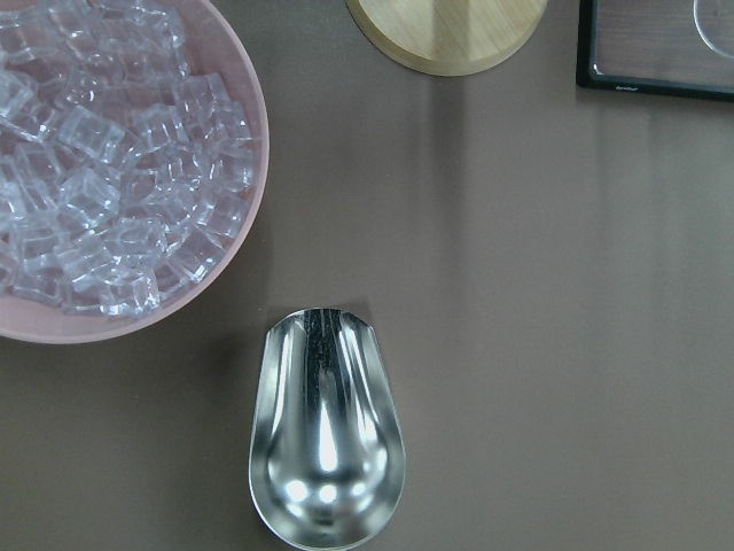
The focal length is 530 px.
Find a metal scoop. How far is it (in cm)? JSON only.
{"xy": [327, 452], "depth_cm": 33.8}
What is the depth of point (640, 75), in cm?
38.2
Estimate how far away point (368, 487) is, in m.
0.335
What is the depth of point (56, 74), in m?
0.305
